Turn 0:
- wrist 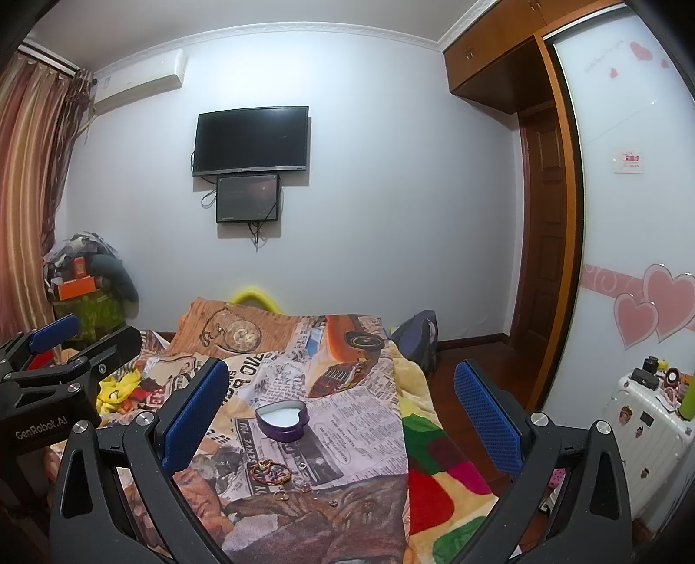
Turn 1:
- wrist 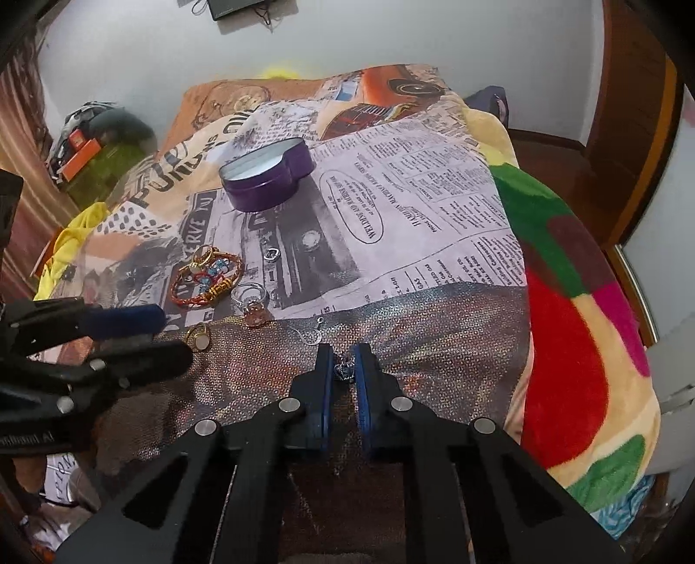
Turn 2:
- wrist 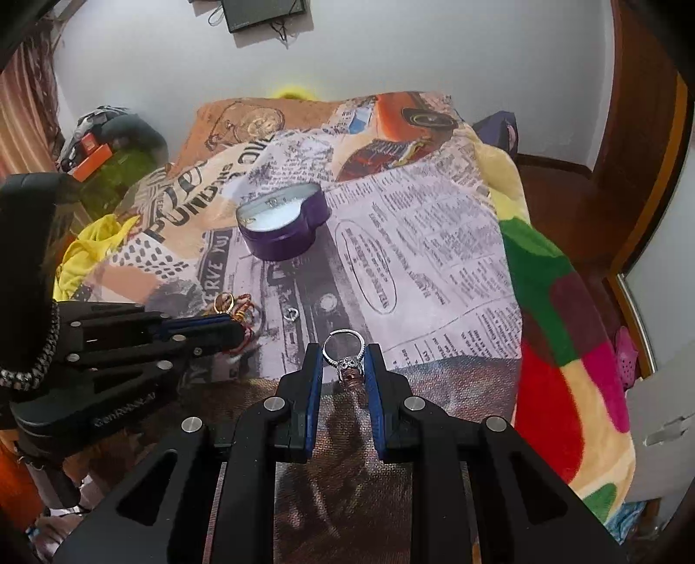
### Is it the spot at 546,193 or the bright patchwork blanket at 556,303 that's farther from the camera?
The spot at 546,193 lies farther out.

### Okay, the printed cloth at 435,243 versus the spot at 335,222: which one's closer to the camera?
the printed cloth at 435,243

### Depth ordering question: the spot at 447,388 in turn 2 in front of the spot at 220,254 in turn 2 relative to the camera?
yes

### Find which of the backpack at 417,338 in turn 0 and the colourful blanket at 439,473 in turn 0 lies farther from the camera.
The backpack is deeper.

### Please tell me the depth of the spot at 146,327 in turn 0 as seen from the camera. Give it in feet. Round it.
Maybe 5 ft.

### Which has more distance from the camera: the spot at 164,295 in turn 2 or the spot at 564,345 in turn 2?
My answer is the spot at 164,295 in turn 2.

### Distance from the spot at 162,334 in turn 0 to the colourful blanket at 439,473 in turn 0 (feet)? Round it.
approx 4 ft

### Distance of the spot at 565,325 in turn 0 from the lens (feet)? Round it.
That's 3 ft.

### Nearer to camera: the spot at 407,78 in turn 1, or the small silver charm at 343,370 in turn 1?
The small silver charm at 343,370 in turn 1.

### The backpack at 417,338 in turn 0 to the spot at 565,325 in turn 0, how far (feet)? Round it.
roughly 3 ft

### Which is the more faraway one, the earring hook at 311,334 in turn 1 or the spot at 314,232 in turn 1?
My answer is the spot at 314,232 in turn 1.

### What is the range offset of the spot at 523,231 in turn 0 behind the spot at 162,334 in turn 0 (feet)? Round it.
Looks like 2 ft.

